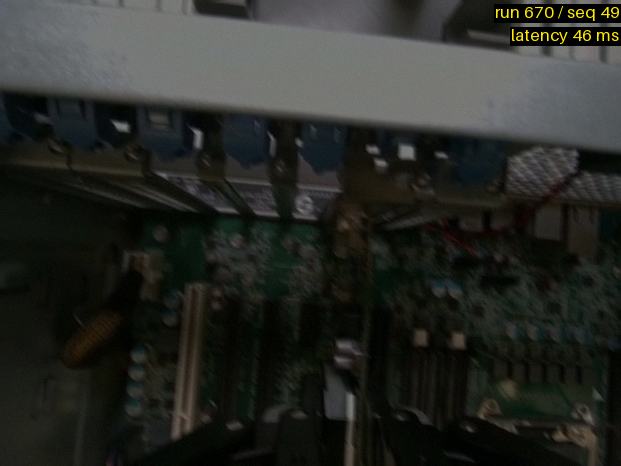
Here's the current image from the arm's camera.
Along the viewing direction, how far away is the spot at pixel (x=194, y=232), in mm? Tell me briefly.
214 mm or so.
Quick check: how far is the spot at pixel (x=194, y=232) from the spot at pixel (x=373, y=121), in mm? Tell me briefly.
It comes to 166 mm.
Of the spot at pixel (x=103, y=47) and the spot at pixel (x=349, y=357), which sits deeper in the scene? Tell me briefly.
The spot at pixel (x=349, y=357) is further.
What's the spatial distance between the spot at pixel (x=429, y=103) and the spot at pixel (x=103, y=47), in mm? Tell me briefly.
I get 57 mm.
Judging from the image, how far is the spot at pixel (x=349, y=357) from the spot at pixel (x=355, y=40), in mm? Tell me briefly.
Close to 102 mm.
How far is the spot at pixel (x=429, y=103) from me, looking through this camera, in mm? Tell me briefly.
The spot at pixel (x=429, y=103) sits about 67 mm away.
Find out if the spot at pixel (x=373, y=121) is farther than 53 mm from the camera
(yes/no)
Yes
